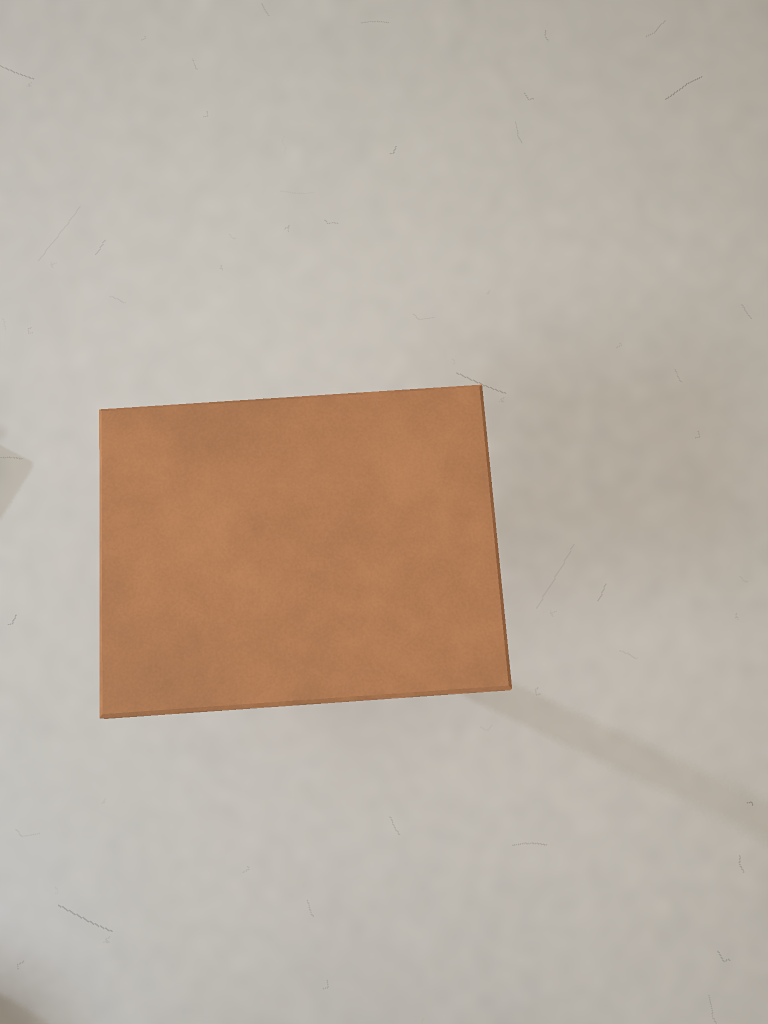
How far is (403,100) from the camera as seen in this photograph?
483 mm

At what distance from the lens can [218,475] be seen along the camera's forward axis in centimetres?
28.5

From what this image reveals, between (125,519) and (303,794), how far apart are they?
0.569 ft

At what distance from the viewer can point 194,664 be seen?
0.895 feet

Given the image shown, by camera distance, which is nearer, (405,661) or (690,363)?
(405,661)

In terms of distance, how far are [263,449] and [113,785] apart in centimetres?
19.3

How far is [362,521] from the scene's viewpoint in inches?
11.12

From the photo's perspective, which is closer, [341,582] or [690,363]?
[341,582]

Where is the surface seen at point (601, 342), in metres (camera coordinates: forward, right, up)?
(0.454, 0.100, 0.078)

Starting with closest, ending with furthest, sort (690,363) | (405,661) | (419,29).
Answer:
(405,661), (690,363), (419,29)

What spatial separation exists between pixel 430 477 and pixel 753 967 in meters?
0.256

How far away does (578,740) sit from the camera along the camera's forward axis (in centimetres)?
41.2

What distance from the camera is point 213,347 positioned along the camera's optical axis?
453mm

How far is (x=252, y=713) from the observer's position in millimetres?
414

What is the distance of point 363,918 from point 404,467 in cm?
20.7

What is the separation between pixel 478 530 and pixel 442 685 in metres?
0.045

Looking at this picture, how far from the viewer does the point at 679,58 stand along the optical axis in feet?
1.606

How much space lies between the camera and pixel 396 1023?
386mm

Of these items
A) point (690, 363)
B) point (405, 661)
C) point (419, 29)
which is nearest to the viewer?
point (405, 661)

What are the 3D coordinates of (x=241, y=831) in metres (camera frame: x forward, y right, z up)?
(0.403, -0.058, -0.131)

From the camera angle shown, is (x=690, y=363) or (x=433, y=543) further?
(x=690, y=363)

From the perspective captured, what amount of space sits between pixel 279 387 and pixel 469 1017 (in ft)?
0.900

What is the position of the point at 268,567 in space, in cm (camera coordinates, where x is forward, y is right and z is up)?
(27.9, -3.3, -1.6)
